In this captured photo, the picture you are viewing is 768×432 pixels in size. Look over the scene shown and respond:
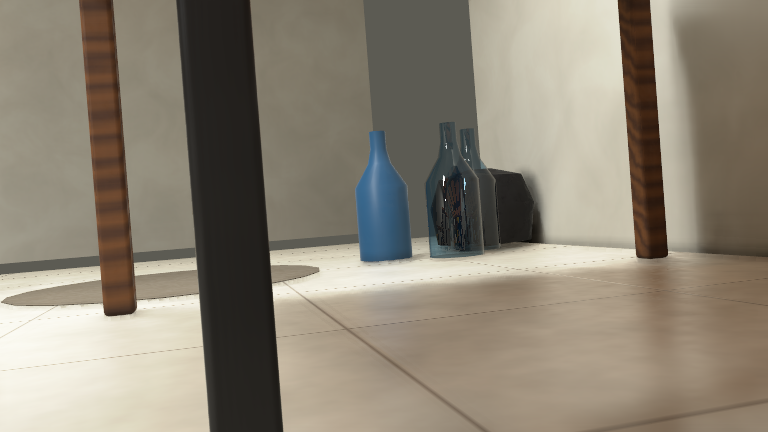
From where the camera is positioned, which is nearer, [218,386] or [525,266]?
[218,386]

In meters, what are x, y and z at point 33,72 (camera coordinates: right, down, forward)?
(-2.447, -1.002, 4.730)

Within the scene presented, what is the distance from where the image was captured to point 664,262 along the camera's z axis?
1.584m

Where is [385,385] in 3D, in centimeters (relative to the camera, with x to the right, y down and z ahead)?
(0.1, 16.7, 66.6)

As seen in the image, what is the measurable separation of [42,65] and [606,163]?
415.3cm

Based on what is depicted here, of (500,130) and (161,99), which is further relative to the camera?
(161,99)

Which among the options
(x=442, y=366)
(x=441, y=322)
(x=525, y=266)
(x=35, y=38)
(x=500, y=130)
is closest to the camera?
(x=442, y=366)

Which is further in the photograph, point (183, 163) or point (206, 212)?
point (183, 163)

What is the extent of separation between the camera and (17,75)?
470.4cm

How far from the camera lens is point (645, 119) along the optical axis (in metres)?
1.674

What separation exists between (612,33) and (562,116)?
37.9cm

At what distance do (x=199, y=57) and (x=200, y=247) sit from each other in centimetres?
9.2

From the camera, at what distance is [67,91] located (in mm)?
4785

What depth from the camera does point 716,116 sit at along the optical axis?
5.415ft

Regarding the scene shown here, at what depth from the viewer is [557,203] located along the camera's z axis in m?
2.421

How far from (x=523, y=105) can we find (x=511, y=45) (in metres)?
0.256

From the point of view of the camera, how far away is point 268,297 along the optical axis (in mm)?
338

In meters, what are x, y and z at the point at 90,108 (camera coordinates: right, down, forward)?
(-0.584, -0.214, 1.347)

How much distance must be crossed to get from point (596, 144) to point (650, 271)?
811 mm

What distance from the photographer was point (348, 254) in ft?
9.145

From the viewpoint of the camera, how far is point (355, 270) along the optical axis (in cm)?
200.0

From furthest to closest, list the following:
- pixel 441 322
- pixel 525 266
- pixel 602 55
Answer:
pixel 602 55 → pixel 525 266 → pixel 441 322

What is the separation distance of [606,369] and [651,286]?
604 millimetres
